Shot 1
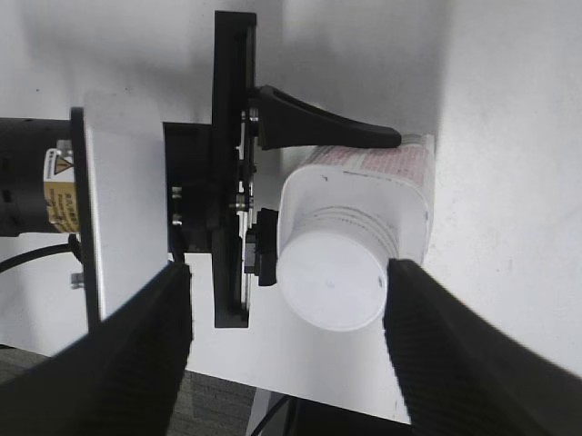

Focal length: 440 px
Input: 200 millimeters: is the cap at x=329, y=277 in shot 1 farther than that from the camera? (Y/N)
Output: N.
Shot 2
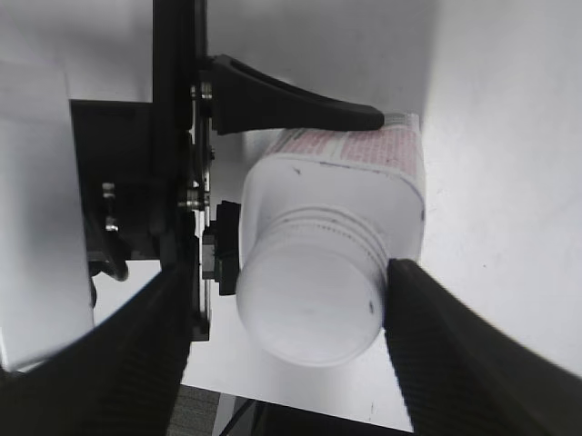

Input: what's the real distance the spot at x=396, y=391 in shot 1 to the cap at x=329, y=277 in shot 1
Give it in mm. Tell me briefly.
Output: Around 211 millimeters, point to point.
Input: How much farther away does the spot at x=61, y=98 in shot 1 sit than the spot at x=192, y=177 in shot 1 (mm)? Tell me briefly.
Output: 120 millimeters, approximately.
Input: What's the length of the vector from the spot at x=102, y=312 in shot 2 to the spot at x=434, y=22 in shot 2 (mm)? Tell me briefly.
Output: 283 millimeters
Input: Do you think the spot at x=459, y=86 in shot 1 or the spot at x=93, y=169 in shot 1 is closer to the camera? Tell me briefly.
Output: The spot at x=93, y=169 in shot 1.
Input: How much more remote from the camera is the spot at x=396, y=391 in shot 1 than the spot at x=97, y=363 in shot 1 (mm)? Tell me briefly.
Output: That's about 244 millimeters.
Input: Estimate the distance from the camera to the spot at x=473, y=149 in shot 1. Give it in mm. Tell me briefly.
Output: 234 millimeters, roughly.
